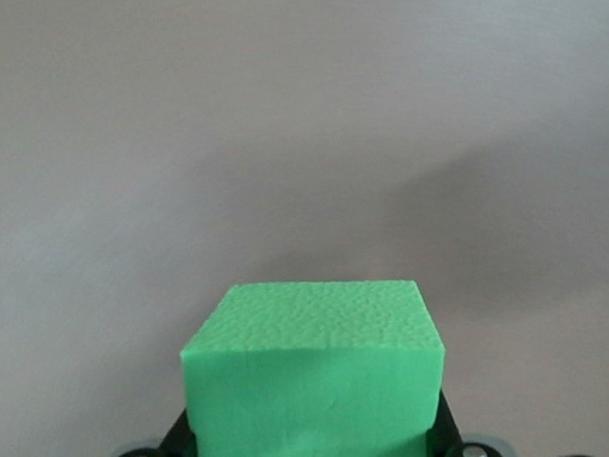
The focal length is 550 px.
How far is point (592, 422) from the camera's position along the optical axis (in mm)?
255

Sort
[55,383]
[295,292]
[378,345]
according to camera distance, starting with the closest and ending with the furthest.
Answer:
[378,345], [295,292], [55,383]

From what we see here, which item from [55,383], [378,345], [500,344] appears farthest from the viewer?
[55,383]

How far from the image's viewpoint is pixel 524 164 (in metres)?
0.235

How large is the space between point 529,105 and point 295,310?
14.8cm

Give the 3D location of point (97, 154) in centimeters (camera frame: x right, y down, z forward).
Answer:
(-10.0, -3.6, 27.3)

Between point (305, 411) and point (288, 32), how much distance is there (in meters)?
0.174

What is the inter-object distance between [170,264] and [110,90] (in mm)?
89

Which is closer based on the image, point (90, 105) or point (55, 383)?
point (90, 105)

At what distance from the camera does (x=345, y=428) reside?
127mm

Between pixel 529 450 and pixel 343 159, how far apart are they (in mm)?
172

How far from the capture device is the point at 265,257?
26.8 cm

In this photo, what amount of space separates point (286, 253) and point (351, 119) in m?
0.071

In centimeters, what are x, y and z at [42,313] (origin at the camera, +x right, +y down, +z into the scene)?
(-13.6, 4.4, 29.9)

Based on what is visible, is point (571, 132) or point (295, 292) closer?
point (295, 292)

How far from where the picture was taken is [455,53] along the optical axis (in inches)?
9.05

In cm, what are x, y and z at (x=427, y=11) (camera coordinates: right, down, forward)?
(5.3, -9.4, 22.8)

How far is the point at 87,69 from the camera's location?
264mm

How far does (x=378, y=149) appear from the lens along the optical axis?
246 mm

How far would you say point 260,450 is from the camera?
129 mm

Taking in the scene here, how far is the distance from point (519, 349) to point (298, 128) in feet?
0.489

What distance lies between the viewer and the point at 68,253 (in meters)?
0.288
